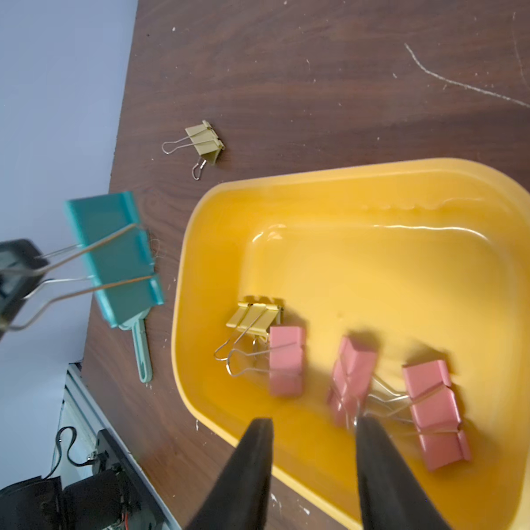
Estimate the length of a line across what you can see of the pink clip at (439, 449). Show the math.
Real size: about 2.6 cm
Opposite edges: (421, 453), (468, 443)
Size in pixels = sqrt((468 - 421)^2 + (453 - 443)^2) = 48 px
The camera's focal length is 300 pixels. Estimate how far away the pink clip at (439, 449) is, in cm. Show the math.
Depth = focal length * real size / size in pixels = 300 * 2.6 / 48 = 16.2 cm
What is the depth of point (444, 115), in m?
0.197
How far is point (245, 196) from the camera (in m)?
0.225
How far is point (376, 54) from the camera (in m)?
0.232
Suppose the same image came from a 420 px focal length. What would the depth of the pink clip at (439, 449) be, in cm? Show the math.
Depth = focal length * real size / size in pixels = 420 * 2.6 / 48 = 22.8 cm
